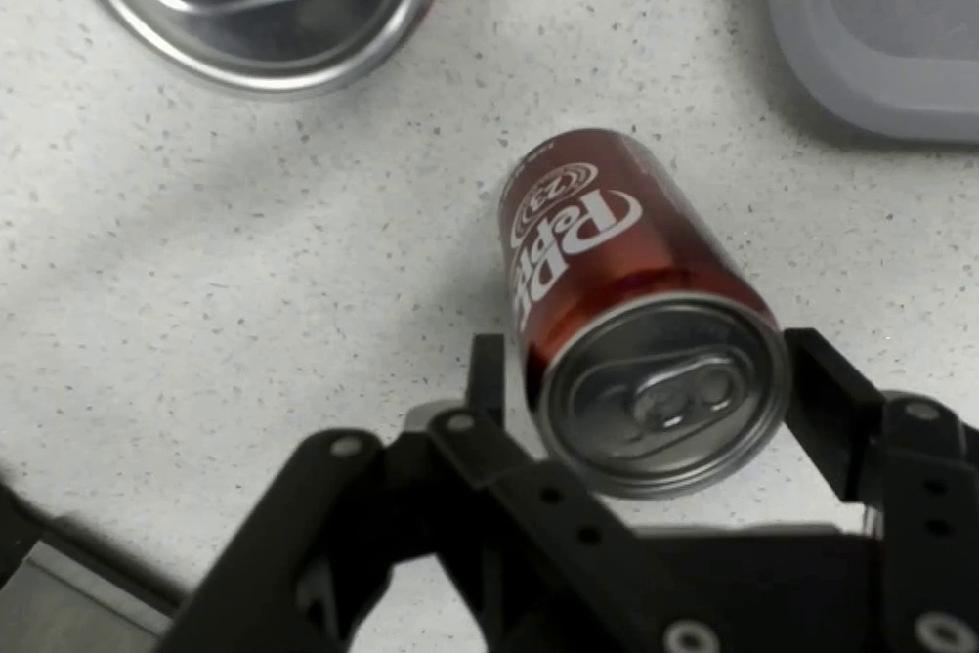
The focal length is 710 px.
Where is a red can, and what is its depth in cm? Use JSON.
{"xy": [648, 333], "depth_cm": 14.1}
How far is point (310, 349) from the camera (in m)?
0.27
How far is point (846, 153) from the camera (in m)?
0.23
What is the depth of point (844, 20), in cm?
20.8
